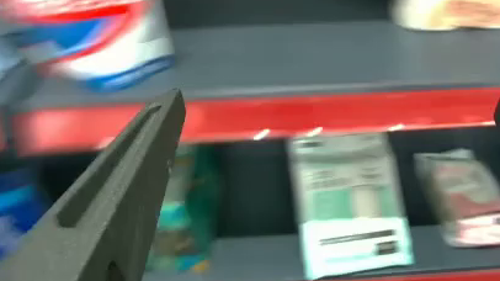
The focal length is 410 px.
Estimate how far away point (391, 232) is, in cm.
68.7
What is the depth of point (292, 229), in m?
0.760
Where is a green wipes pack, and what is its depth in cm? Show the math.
Location: (344, 171)
Edges: (297, 210), (399, 194)
Size in pixels = sqrt((399 - 297)^2 + (210 - 194)^2) = 103 px
Physical size ≈ 17.9 cm
Depth = focal length * physical size / size in pixels = 410 * 17.9 / 103 = 71.3 cm
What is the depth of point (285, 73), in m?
0.425
